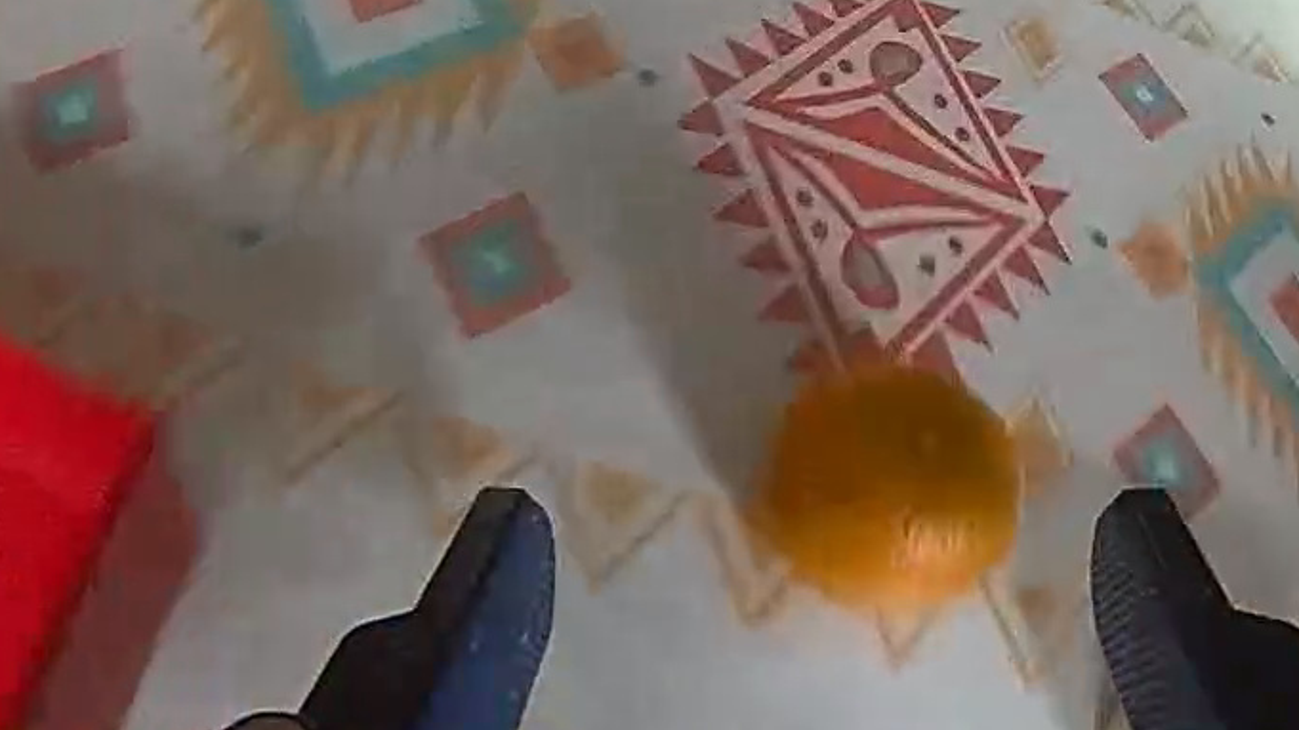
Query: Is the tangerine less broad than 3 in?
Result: yes
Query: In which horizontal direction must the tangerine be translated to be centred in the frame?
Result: left
